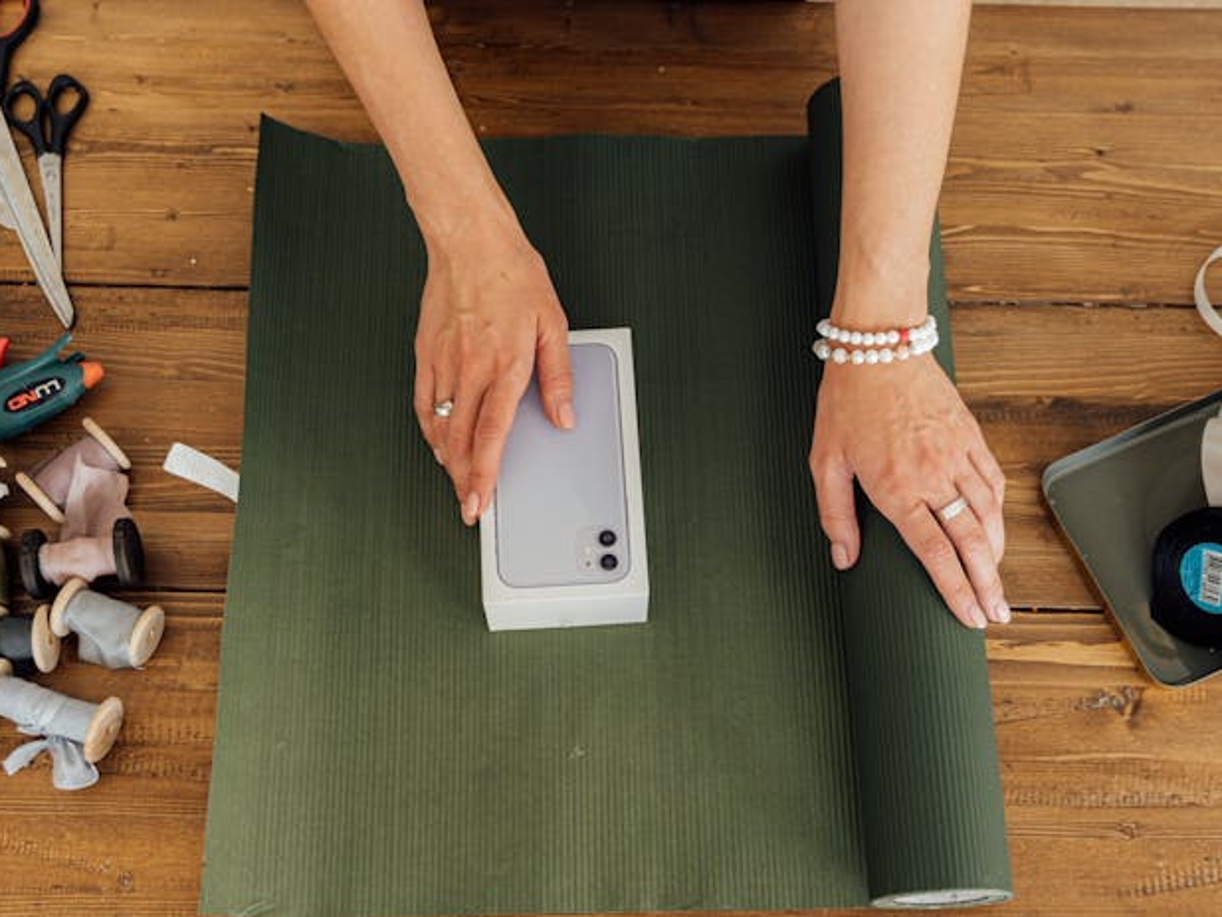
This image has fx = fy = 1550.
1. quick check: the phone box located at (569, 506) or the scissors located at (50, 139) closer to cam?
phone box
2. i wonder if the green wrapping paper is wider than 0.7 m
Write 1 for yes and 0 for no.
0
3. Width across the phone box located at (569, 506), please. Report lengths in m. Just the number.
0.083
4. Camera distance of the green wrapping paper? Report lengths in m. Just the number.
0.921
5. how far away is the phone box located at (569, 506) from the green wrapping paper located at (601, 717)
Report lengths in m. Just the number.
0.132
